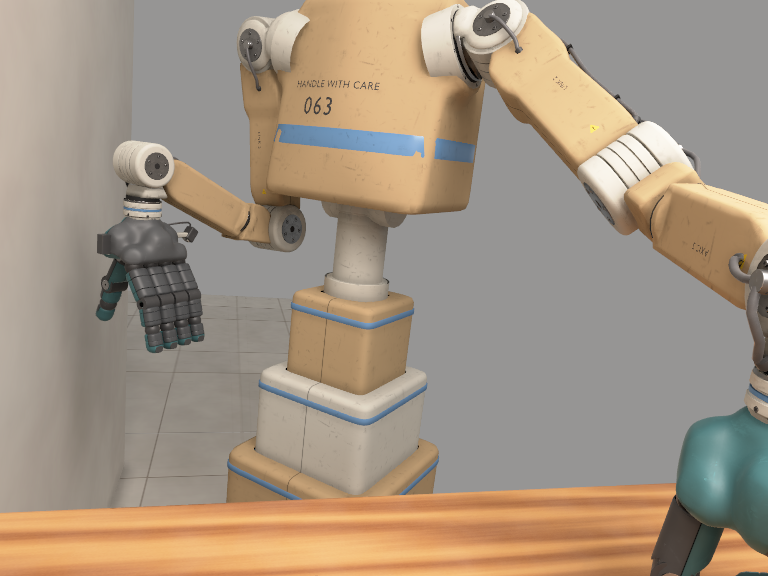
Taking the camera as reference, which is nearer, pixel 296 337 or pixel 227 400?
pixel 296 337

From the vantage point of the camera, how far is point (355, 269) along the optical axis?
1070mm

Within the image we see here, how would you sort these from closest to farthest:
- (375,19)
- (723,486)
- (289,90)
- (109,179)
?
(723,486)
(375,19)
(289,90)
(109,179)

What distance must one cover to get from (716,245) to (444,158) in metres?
0.568

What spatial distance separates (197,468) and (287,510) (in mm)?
1506

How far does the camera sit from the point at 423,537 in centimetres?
54.4

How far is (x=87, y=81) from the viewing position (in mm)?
1132

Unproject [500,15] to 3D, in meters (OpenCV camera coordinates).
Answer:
(0.170, -0.397, 0.839)

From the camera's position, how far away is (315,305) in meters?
1.068

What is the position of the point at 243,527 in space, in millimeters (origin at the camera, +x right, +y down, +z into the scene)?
(-129, 219, 528)

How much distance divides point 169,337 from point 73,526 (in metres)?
0.454

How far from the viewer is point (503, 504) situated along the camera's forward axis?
614 millimetres

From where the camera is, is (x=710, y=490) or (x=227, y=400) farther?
(x=227, y=400)

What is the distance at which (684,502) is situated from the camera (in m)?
0.382

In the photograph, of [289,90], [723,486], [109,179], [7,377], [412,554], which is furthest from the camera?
[109,179]

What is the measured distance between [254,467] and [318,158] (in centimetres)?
59.1

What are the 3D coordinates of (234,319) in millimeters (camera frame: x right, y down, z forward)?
(-935, 197, 3605)

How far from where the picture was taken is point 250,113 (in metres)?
1.153

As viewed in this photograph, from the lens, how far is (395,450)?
44.54 inches

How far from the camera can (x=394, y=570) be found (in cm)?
49.5

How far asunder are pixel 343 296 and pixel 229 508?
0.557m

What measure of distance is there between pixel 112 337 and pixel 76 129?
663 millimetres

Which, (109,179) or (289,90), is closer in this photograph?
(289,90)
